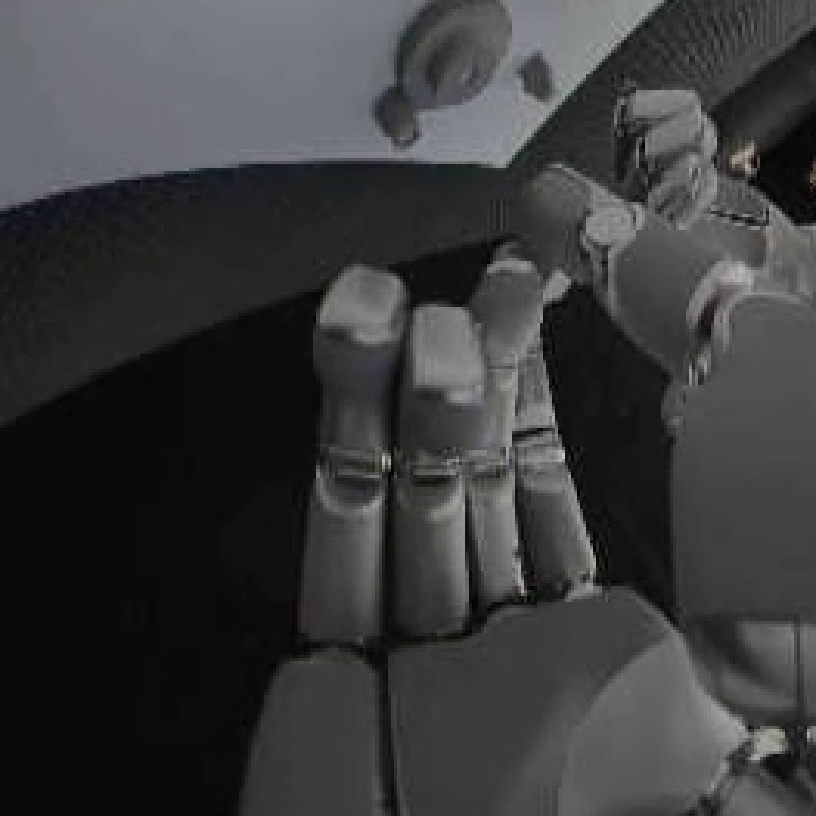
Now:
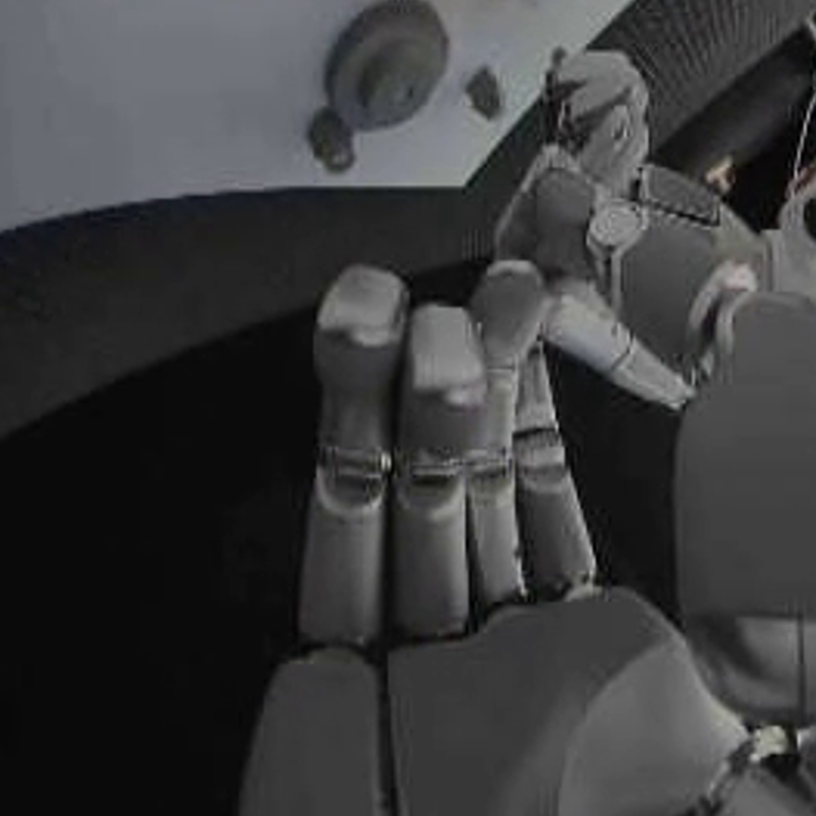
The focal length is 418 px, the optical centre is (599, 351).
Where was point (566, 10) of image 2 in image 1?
[616, 1]
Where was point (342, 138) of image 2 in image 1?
[409, 115]
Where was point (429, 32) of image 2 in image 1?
[497, 20]
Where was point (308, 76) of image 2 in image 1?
[381, 56]
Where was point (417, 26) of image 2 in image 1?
[486, 14]
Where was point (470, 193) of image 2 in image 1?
[512, 174]
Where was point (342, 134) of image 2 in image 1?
[409, 112]
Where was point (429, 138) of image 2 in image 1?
[486, 118]
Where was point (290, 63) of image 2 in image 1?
[365, 43]
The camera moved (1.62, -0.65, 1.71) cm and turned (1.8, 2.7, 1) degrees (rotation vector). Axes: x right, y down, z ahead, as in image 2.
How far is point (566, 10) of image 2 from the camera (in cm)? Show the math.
Same point in image 1: (616, 1)
Lens distortion: too large to triangulate
Depth by eye: about 22.4 cm
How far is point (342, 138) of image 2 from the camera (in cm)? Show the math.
Same point in image 1: (409, 115)
Lens distortion: too large to triangulate
Depth by eye: about 16.7 cm
